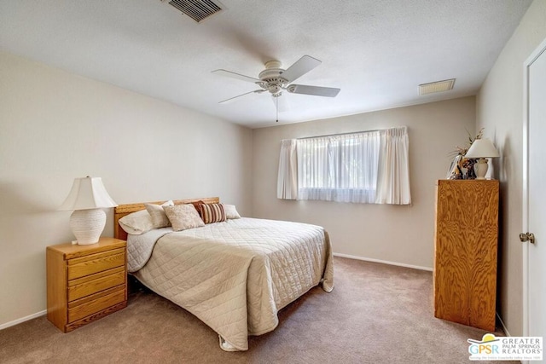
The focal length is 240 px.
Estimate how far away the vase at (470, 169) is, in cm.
243.4
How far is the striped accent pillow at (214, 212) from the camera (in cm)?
350.2
